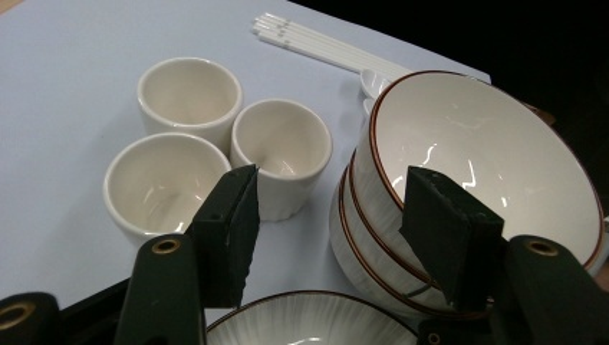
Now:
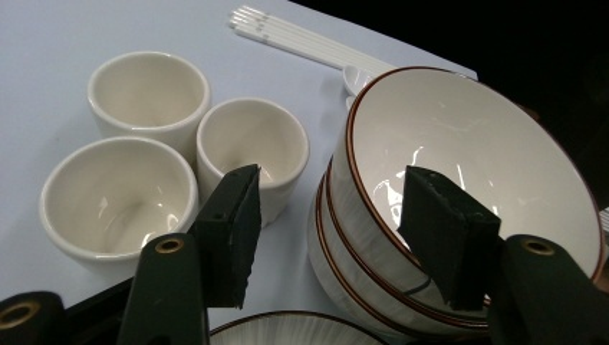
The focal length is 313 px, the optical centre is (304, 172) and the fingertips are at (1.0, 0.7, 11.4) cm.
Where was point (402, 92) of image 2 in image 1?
[418, 94]
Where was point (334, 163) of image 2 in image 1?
[357, 158]
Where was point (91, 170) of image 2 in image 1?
[142, 161]
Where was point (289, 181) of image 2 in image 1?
[313, 175]
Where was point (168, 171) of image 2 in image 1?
[207, 165]
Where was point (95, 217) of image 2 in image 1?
[142, 203]
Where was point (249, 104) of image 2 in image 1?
[277, 104]
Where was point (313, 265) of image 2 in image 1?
[335, 250]
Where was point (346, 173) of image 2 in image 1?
[369, 166]
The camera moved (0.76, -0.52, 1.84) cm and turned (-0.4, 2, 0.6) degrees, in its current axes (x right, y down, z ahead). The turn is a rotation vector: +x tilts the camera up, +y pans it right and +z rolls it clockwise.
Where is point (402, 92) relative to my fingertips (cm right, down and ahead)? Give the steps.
In image 1: (418, 94)
Lens distortion: small
Corrected for the turn = (418, 94) rotated by (0.4, -2, -0.6) degrees = (405, 91)
Disparity in x = 405 − 402 = 3 px, too small to triangulate
Depth ≈ 15.2 cm
Right of the camera = (x − centre x) × depth ÷ focal length = (402 − 304) × 15.2 ÷ 313 = 4.8 cm
Down from the camera = (y − centre y) × depth ÷ focal length = (92 − 172) × 15.2 ÷ 313 = -3.9 cm
From the fingertips = (right, down, depth) − fingertips = (4.8, -3.9, 15.2) − (1.0, 0.7, 11.4) = (3.8, -4.6, 3.8) cm
Between the fingers? no
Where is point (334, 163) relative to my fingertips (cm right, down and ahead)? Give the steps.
In image 1: (357, 158)
Lens distortion: small, but there's too little parallax to triangulate reliably
Depth ≈ 13.6 cm
Right of the camera = (x − centre x) × depth ÷ focal length = (334 − 304) × 13.6 ÷ 313 = 1.3 cm
Down from the camera = (y − centre y) × depth ÷ focal length = (163 − 172) × 13.6 ÷ 313 = -0.4 cm
From the fingertips = (right, down, depth) − fingertips = (1.3, -0.4, 13.6) − (1.0, 0.7, 11.4) = (0.3, -1.1, 2.2) cm
Between the fingers? no
